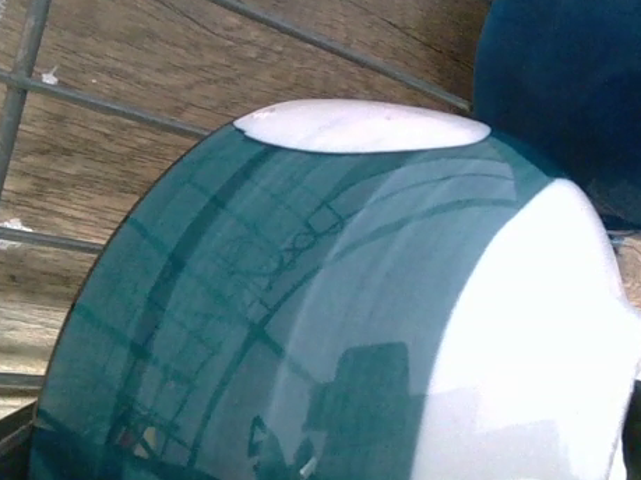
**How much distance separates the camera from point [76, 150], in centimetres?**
13.4 cm

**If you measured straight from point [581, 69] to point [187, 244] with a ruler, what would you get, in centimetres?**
9.6 cm

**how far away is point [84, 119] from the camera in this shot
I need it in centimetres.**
13.3 cm

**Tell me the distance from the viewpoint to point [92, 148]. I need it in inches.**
5.3 in

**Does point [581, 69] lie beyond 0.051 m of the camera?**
yep

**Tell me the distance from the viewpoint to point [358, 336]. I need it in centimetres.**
6.4 cm

